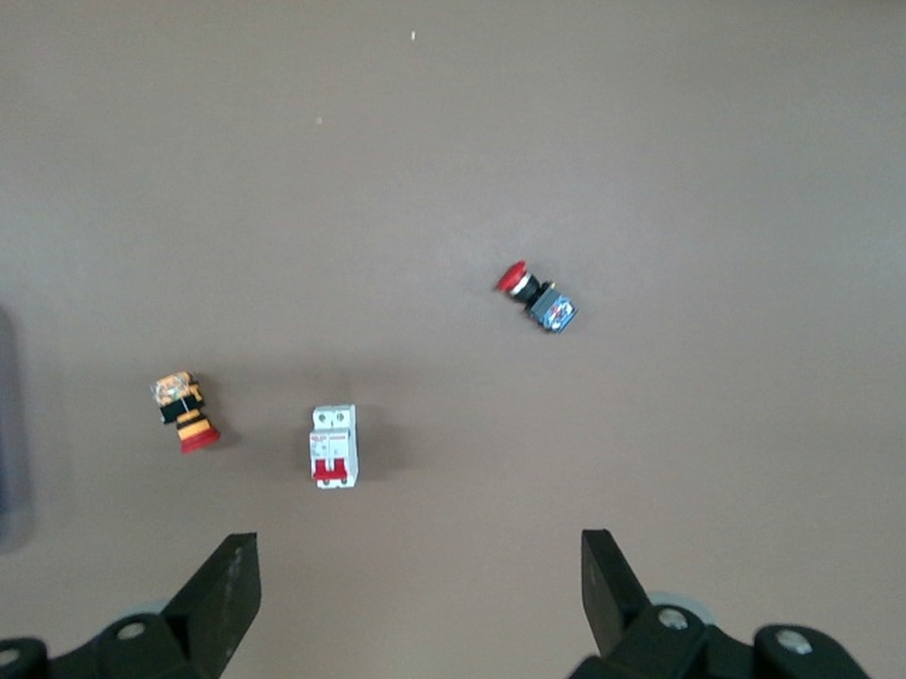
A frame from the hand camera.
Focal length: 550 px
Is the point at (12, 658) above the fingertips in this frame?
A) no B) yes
A) no

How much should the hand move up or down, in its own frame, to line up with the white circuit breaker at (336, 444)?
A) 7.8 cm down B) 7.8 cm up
A) 7.8 cm down

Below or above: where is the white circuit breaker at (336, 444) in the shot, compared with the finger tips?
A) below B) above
B) above

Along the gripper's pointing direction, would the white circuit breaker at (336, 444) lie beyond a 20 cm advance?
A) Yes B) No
A) Yes

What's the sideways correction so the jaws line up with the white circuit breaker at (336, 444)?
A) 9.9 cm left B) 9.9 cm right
A) 9.9 cm left

